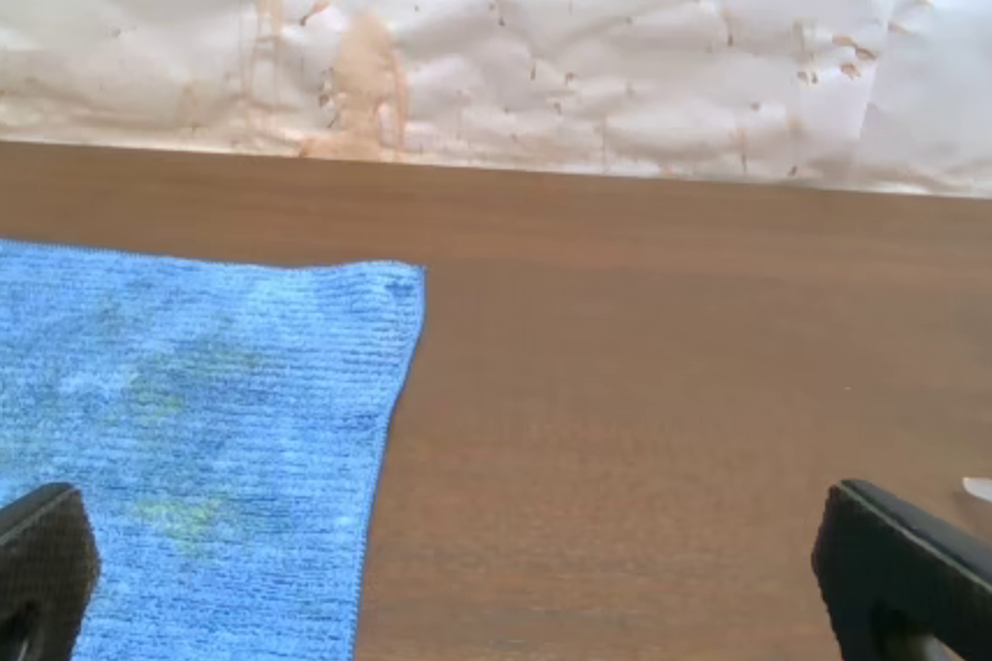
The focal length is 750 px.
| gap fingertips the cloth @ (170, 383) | 0.31m |
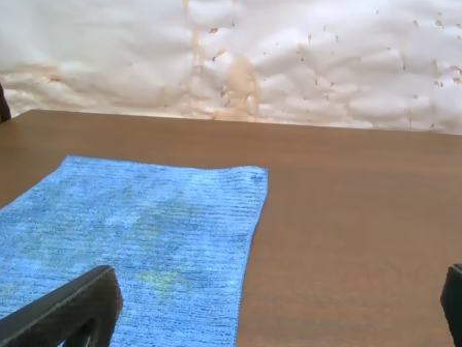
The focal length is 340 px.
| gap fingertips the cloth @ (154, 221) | 0.31m |
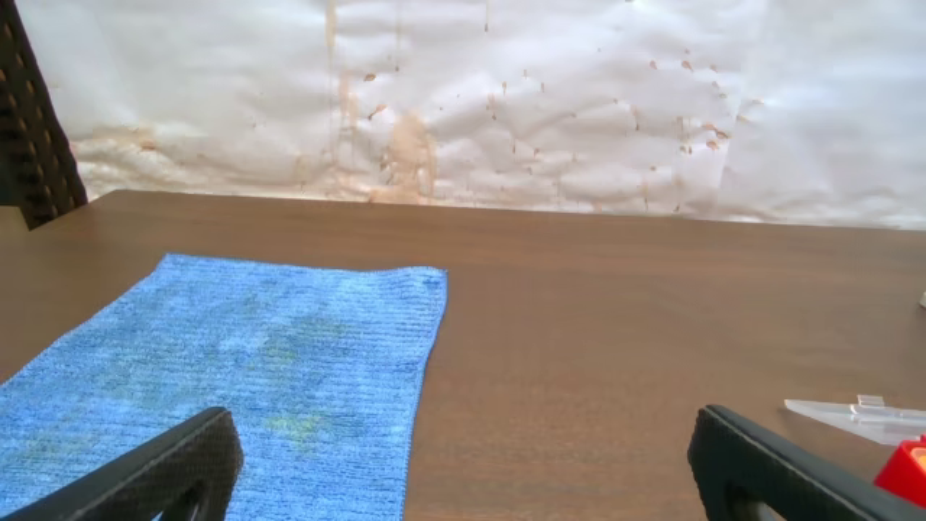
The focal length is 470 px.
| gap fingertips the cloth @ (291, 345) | 0.31m |
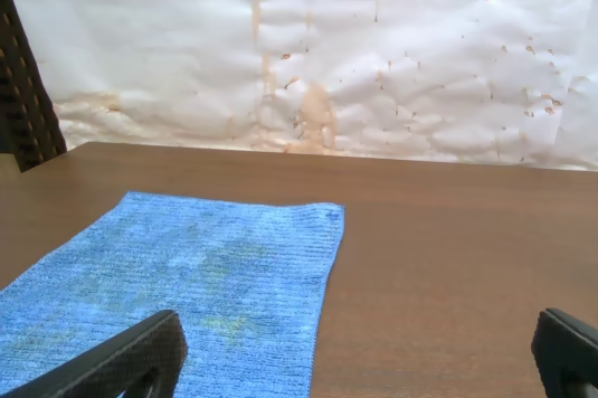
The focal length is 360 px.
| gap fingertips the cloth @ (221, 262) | 0.31m |
